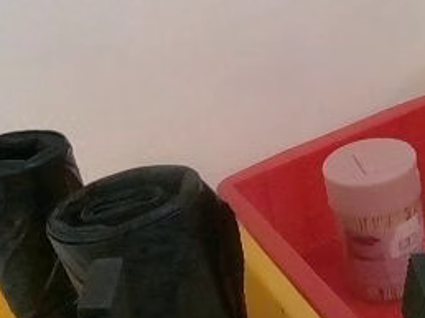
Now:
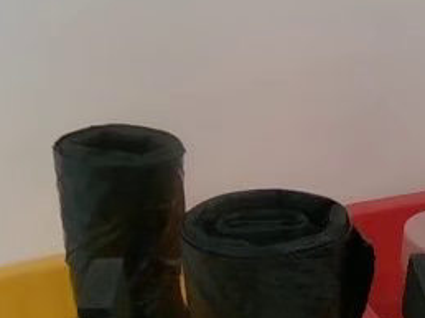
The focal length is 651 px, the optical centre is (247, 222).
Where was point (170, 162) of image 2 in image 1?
[54, 160]
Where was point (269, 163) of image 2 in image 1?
[196, 131]
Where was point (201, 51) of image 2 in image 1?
[100, 37]
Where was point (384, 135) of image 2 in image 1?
[304, 79]
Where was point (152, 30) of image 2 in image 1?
[46, 27]
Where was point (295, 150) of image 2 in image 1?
[218, 112]
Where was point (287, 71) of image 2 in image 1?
[190, 38]
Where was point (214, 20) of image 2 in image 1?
[105, 4]
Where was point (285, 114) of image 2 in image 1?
[199, 80]
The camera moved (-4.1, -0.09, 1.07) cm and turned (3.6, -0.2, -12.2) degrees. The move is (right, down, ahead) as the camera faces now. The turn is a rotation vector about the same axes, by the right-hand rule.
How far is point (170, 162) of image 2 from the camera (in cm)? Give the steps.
Match in image 1: (54, 160)
Lens distortion: small
Corrected for the turn = (54, 160) rotated by (-3.6, 0.2, 12.2) degrees = (71, 162)
Disparity in x = 71 − 170 = -99 px
Pixels from centre = 71 − 247 = -176 px
Depth = (focal length × move right − pixels from centre × move ahead) ÷ disparity = (651 × (-4.1) − (-176) × 1.07) ÷ (-99) = (-2669.1 − (-188.32)) ÷ (-99) = -2480.78 ÷ (-99) = 25.1 cm
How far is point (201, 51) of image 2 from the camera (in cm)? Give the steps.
Match in image 1: (100, 37)
Lens distortion: small
Corrected for the turn = (100, 37) rotated by (-3.6, 0.2, 12.2) degrees = (142, 54)
Disparity in x = 142 − 201 = -59 px
Pixels from centre = 142 − 247 = -105 px
Depth = (focal length × move right − pixels from centre × move ahead) ÷ disparity = (651 × (-4.1) − (-105) × 1.07) ÷ (-59) = (-2669.1 − (-112.35)) ÷ (-59) = -2556.75 ÷ (-59) = 43.3 cm
